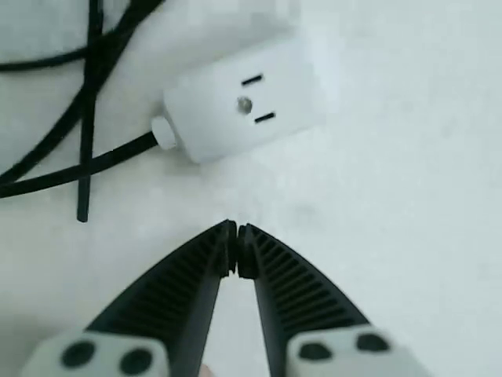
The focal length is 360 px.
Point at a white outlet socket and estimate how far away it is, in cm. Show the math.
Position in the image: (215, 122)
Edges: (171, 125), (315, 74)
Size in the image = √((315 − 171)² + (125 − 74)²) = 153 px
Physical size ≈ 5.1 cm
Distance from the camera = focal length × physical size / size in the image = 360 × 5.1 / 153 = 12.0 cm
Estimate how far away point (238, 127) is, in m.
0.12
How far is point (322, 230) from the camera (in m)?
0.16
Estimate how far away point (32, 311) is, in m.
0.17
